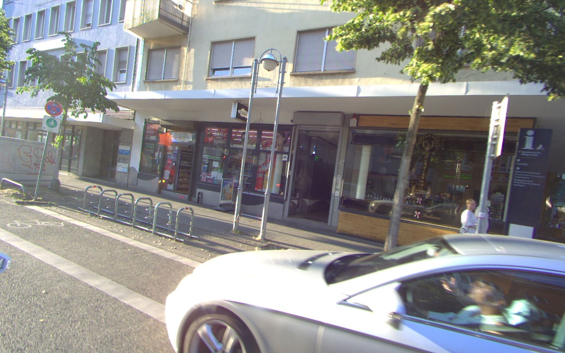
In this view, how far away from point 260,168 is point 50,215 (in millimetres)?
6176

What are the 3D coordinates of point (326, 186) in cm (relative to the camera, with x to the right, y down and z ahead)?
(196, 8, 1328)

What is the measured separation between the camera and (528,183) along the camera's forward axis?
4.46 meters

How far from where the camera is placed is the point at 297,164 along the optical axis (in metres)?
11.0

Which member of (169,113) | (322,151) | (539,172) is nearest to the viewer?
(539,172)

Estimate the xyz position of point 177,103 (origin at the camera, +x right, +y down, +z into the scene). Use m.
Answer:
(-4.12, -3.00, 11.24)

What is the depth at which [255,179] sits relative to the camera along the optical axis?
10749mm

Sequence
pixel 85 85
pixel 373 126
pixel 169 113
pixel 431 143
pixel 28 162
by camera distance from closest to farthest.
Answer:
1. pixel 431 143
2. pixel 373 126
3. pixel 85 85
4. pixel 28 162
5. pixel 169 113

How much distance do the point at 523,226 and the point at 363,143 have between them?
493 cm

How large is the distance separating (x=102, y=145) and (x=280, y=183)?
12.2 m

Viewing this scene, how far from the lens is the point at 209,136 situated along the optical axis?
11793mm

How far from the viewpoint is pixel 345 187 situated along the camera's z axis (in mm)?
10573

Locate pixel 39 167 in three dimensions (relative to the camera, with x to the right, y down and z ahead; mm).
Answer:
(-9321, -634, 11097)

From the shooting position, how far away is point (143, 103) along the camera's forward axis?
39.6 ft

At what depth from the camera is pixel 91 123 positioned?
545 inches

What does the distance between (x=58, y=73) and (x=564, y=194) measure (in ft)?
104

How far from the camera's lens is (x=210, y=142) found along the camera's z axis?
1181 centimetres

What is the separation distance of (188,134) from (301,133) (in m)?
4.95

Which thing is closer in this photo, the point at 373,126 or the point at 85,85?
the point at 373,126

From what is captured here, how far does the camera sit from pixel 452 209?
43.7 ft

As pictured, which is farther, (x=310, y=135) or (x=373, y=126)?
(x=310, y=135)

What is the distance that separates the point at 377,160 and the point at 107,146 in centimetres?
1507
